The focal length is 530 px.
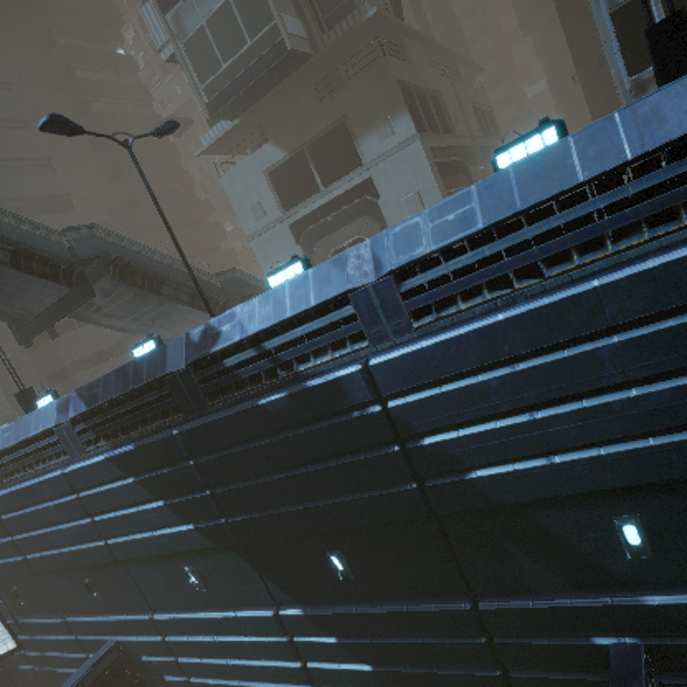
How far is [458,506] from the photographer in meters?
10.7

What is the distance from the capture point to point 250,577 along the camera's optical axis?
47.8 ft

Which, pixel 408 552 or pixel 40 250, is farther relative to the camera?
pixel 40 250

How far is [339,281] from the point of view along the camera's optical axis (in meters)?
11.1

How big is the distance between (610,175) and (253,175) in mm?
26955

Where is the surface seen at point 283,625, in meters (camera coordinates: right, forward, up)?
(-1.77, 14.48, -8.25)

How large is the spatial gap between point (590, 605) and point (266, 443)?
7.62m

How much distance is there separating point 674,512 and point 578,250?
483 cm

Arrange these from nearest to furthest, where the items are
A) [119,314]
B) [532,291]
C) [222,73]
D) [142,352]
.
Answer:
[532,291]
[142,352]
[119,314]
[222,73]

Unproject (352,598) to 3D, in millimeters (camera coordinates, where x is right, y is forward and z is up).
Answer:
(232, 13090, -6671)

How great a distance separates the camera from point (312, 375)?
465 inches

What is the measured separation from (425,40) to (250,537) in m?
31.4

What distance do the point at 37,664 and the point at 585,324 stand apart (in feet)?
92.8

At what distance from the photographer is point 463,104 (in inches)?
1543

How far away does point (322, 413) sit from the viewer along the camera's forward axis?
37.6 ft

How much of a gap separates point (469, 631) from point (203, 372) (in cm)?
887

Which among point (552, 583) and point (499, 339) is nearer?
point (499, 339)

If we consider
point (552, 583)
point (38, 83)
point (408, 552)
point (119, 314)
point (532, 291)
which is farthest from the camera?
point (38, 83)

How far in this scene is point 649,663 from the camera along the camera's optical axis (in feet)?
32.3

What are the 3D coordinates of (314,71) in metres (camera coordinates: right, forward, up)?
(-1.64, 30.14, 14.21)

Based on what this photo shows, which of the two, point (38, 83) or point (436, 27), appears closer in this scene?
point (436, 27)

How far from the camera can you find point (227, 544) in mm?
14234

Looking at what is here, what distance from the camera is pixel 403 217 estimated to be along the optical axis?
97.2 feet
